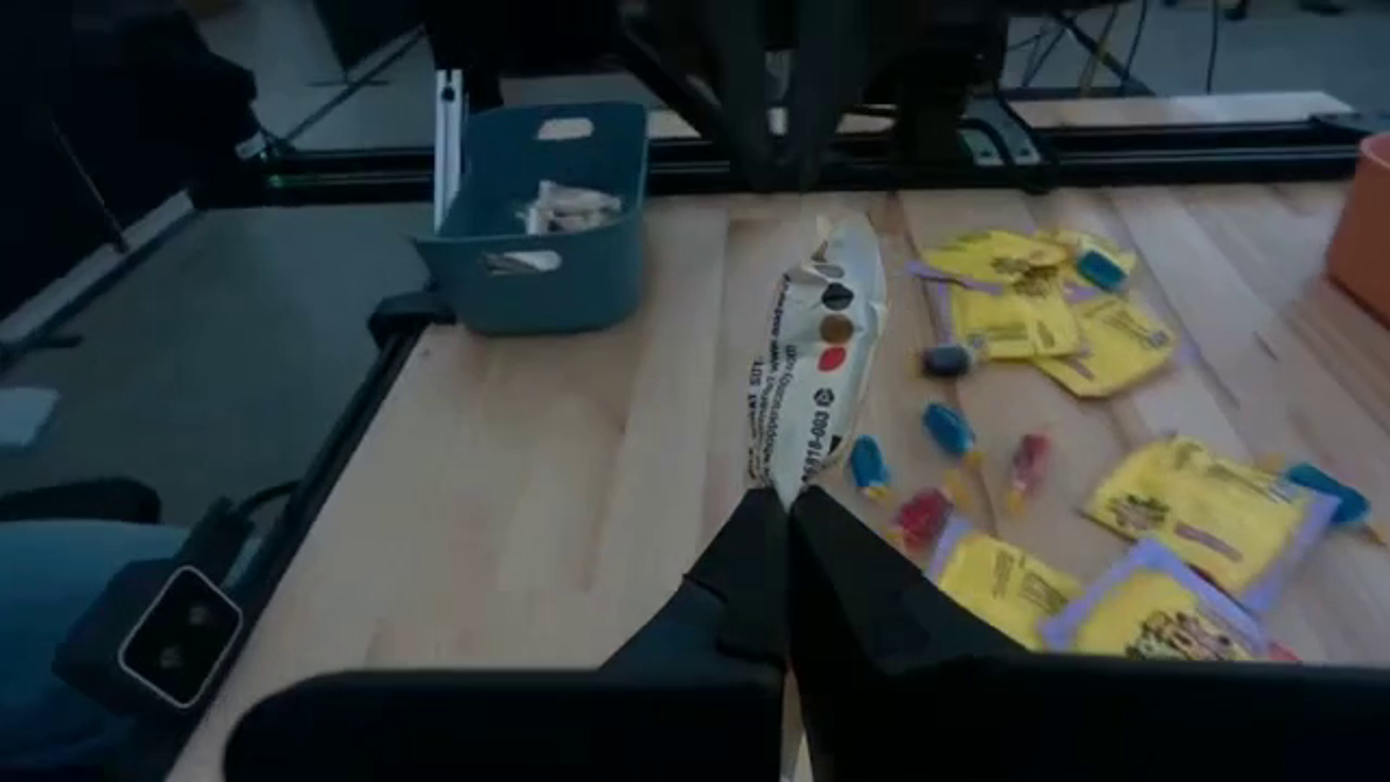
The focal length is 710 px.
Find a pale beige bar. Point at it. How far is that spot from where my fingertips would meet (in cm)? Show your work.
Where the fingertips would meet: pixel (769, 515), depth ≈ 10.9 cm
Pale beige bar: pixel (815, 357), depth ≈ 11.5 cm
Ahead = object depth - fingertip depth = 11.5 - 10.9 = 0.6 cm
Right of the fingertips ≈ 0.8 cm
Down from the fingertips ≈ -2.5 cm
Total distance = √(ahead² + right² + down²) = √(0.6² + 0.8² + (-2.5)²) = 2.7 cm
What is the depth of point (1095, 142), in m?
0.589
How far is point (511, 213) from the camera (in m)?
0.563
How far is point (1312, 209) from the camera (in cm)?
51.7
